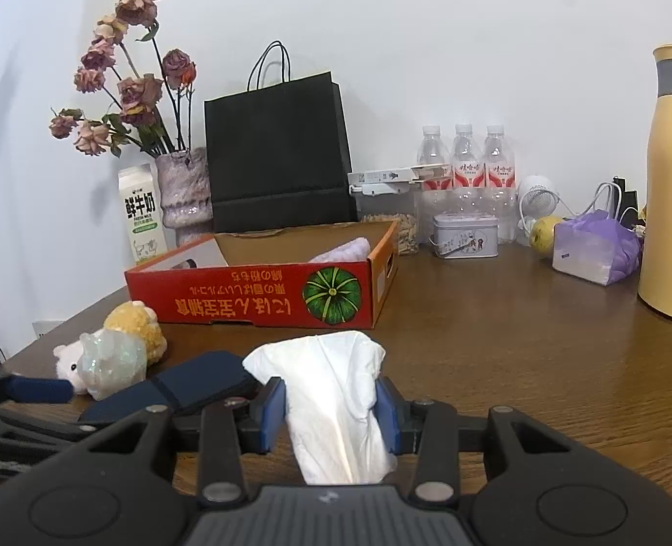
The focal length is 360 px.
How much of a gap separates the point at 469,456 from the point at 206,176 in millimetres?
637

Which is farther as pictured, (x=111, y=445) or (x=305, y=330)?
(x=305, y=330)

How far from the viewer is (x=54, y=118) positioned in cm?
53.7

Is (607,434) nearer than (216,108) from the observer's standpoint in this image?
Yes

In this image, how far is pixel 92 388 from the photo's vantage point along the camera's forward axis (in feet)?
0.703

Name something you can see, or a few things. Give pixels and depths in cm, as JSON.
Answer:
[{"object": "table", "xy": [547, 363], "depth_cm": 24.8}, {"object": "red box", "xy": [256, 298], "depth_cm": 37.1}, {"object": "white tissue", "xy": [334, 396], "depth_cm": 12.9}]

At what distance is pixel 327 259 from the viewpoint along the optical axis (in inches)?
15.20

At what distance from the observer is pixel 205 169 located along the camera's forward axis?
63.5 centimetres

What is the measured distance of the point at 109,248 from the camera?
840 millimetres

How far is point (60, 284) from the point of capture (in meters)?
0.918

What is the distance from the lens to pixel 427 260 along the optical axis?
1.854 feet

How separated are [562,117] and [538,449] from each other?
0.737 meters

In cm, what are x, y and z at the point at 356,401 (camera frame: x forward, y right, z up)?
(12.6, 0.8, -4.7)

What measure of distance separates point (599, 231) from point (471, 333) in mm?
267

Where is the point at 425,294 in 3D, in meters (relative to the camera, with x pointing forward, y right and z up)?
(0.425, 0.107, -0.025)

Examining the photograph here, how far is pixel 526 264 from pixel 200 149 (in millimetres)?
600

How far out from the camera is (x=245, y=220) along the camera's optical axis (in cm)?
63.3

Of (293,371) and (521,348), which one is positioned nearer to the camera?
(293,371)
